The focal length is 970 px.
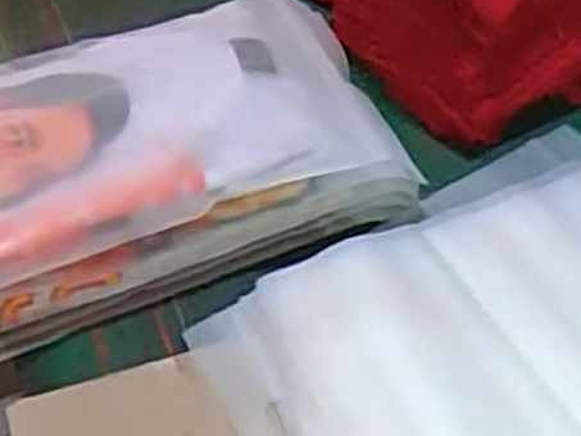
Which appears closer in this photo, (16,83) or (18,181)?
(18,181)

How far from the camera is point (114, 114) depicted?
755mm

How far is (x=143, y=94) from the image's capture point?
0.765 meters

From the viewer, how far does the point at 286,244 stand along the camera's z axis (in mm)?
770

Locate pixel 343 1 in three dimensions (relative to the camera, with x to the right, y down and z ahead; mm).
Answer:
(52, -213, 940)

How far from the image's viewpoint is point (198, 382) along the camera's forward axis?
687 millimetres

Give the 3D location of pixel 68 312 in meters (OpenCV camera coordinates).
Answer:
(-0.161, 0.067, 0.716)

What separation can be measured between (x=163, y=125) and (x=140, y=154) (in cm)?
3.2

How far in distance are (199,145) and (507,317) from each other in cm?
25.8

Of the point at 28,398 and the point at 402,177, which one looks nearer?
the point at 28,398

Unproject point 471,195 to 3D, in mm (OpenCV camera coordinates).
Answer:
(152, -19, 810)

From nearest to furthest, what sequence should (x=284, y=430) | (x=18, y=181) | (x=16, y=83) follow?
(x=284, y=430), (x=18, y=181), (x=16, y=83)

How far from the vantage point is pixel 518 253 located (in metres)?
0.723

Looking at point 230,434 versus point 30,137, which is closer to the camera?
point 230,434

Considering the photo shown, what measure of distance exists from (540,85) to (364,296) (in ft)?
0.943

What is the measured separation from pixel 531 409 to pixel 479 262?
0.118 metres

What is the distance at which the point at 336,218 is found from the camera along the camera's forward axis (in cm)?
76.9

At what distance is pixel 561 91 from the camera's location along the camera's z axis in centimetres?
86.7

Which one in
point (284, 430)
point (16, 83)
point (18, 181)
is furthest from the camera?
point (16, 83)

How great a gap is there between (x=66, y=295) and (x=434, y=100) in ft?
1.252

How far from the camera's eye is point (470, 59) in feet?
2.797

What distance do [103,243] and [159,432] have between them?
0.136 metres

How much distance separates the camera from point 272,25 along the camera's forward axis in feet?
2.709
